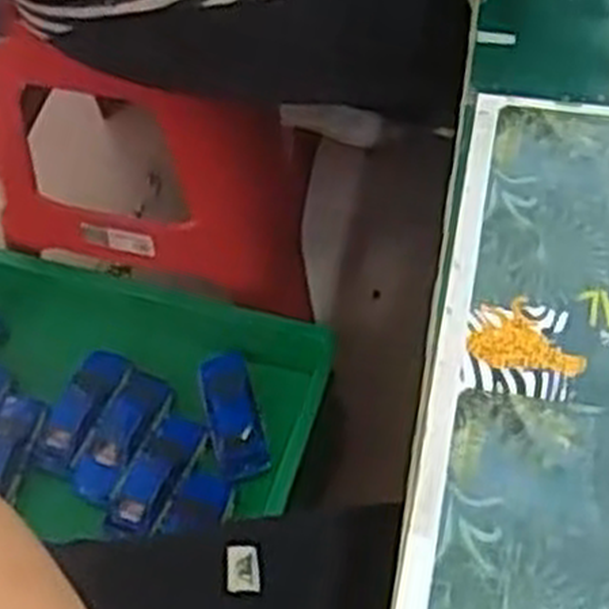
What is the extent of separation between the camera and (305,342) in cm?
112.6

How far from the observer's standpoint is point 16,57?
3.045 ft

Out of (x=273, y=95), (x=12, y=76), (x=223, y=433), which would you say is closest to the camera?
(x=273, y=95)

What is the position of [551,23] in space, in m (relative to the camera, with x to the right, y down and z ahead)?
(0.131, -0.149, 0.550)

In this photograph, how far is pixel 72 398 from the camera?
114.5 centimetres

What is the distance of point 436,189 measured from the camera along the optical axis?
1.225m

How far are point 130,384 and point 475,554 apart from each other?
80.8 cm

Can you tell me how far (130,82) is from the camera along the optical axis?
88.7 centimetres

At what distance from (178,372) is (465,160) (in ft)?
2.646

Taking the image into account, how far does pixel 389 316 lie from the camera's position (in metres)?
1.300

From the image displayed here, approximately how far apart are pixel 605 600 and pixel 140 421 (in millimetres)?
810

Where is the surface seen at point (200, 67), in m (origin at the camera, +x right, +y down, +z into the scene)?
(-0.081, -0.184, 0.820)

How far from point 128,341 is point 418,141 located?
0.396 m

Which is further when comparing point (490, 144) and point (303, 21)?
point (303, 21)

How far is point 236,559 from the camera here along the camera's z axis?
0.539 m

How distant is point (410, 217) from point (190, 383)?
0.314 meters

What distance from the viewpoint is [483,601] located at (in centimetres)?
36.2

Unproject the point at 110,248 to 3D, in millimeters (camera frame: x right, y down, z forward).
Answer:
(-202, -60, 1142)

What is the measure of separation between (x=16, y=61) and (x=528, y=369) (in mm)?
672

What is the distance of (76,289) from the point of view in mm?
1194

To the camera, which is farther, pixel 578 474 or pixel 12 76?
pixel 12 76

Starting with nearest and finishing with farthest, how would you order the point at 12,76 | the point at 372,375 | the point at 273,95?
the point at 273,95 < the point at 12,76 < the point at 372,375

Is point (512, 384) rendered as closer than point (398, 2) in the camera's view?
Yes
